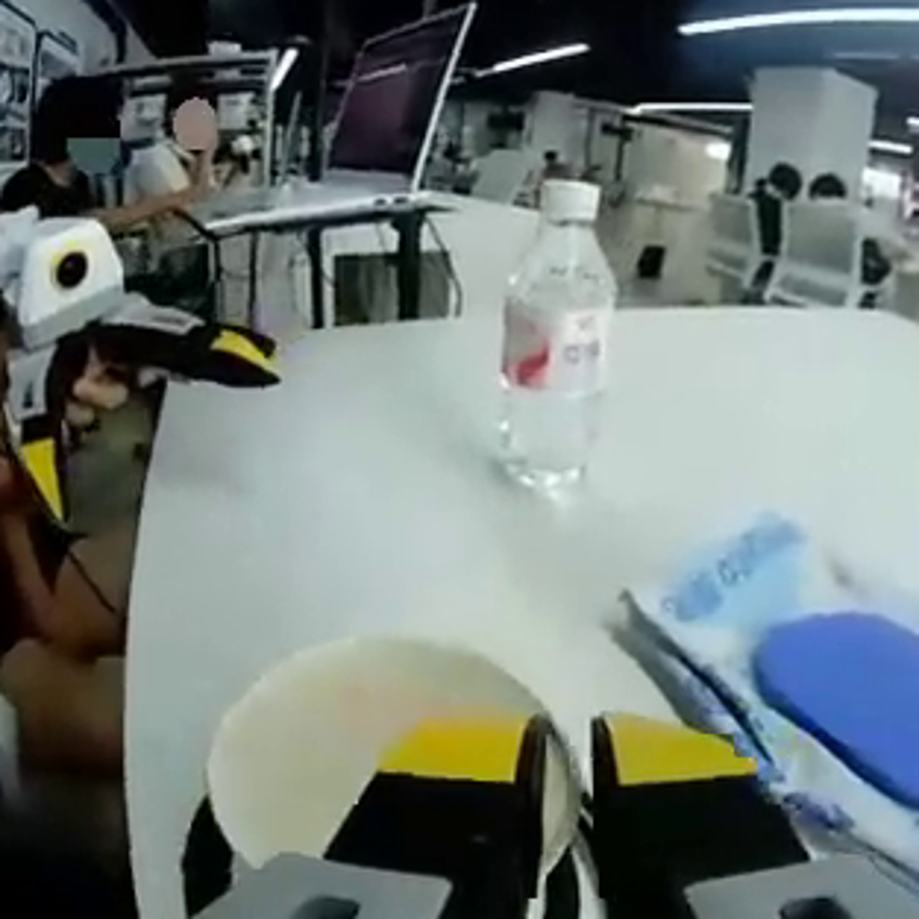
<question>Okay, and how long is the bottle? Report lengths in cm.</question>
<answer>about 17.7 centimetres</answer>
<question>What would you say the width of the bottle is? Report lengths in cm.</question>
<answer>about 5.6 centimetres</answer>
<question>What's the range from the camera to the bottle? Report lengths in cm.</question>
<answer>about 32.3 centimetres</answer>
<question>Checking: how far is the laptop from my camera right now? Report lengths in cm.</question>
<answer>about 72.8 centimetres</answer>
